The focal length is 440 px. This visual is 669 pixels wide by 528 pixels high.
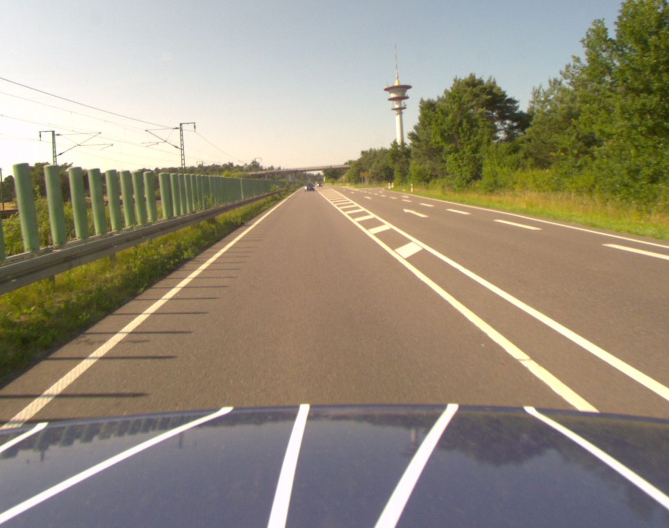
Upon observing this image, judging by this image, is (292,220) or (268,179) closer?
(292,220)

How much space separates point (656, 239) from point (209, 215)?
12.3m

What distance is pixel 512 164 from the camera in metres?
28.6

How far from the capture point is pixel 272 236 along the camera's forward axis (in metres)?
13.5

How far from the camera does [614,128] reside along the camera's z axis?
1720 cm

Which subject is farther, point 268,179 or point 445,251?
point 268,179

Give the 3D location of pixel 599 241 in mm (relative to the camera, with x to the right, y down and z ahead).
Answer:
(6588, -655, 11550)

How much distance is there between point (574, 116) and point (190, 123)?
35.9 meters

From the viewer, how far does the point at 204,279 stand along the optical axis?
7.67 metres

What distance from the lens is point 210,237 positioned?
499 inches

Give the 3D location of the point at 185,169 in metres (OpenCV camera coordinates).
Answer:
(-15.35, -9.65, 42.91)

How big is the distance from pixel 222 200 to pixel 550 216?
13.4 m

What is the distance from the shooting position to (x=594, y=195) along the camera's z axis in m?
19.3

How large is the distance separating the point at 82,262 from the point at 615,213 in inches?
676

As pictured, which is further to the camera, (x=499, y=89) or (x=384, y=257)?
(x=499, y=89)

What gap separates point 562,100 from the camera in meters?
38.8

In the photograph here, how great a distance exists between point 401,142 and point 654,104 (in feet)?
204

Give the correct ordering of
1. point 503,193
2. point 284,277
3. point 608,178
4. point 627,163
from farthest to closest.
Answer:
point 503,193 > point 608,178 > point 627,163 > point 284,277

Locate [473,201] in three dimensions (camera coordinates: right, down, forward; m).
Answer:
(9.36, -4.41, 30.28)

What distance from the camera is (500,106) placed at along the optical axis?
59.9 metres

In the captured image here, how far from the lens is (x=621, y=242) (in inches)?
444

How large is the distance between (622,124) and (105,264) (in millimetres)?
17949

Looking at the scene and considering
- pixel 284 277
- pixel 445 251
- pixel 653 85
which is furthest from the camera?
pixel 653 85
